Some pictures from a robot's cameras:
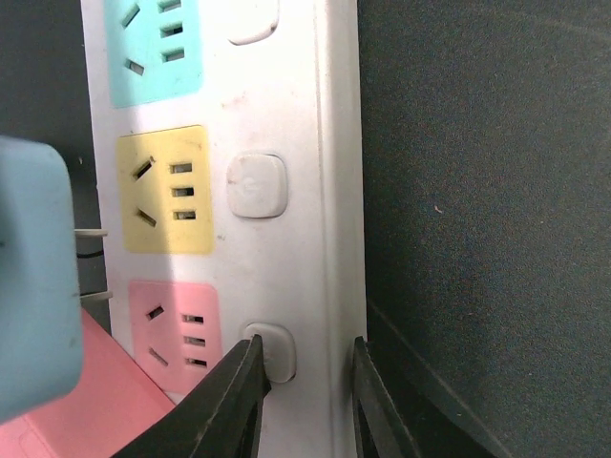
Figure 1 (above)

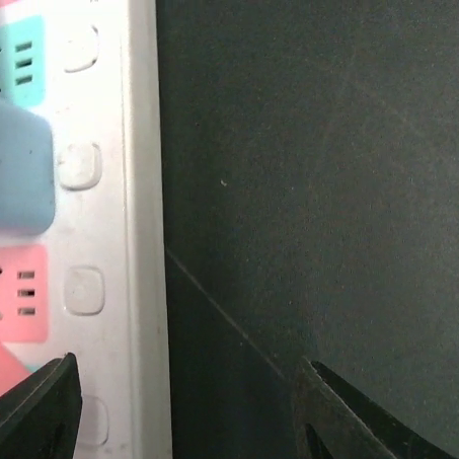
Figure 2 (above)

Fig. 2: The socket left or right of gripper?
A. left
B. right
A. left
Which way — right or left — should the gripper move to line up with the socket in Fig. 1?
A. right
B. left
B. left
